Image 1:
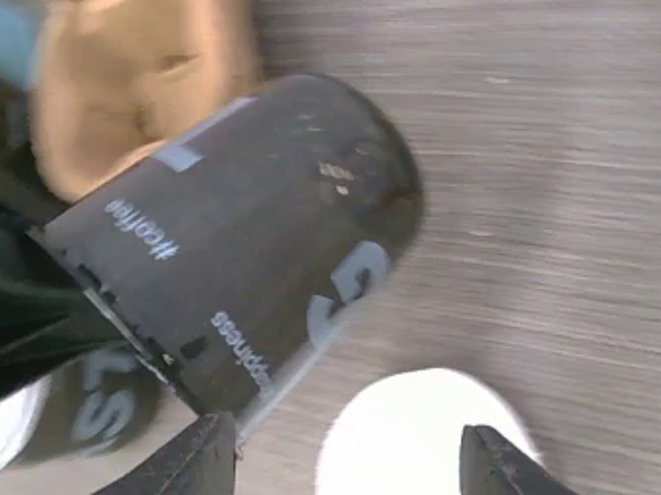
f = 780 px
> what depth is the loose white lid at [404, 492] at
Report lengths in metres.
About 0.314m
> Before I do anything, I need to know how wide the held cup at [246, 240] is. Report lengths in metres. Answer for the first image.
About 0.062m
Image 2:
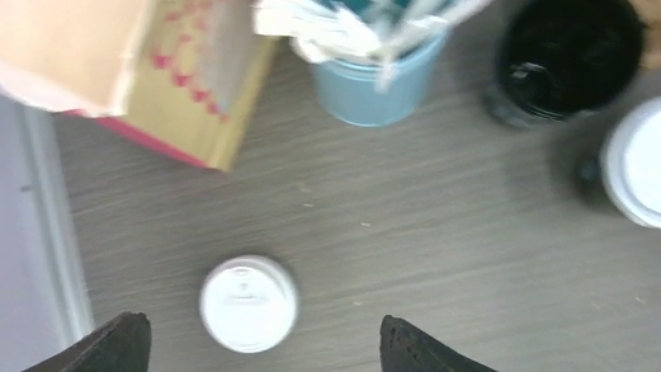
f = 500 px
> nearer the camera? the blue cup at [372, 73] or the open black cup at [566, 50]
The blue cup
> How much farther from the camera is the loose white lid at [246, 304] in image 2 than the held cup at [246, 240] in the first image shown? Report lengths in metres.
0.268m
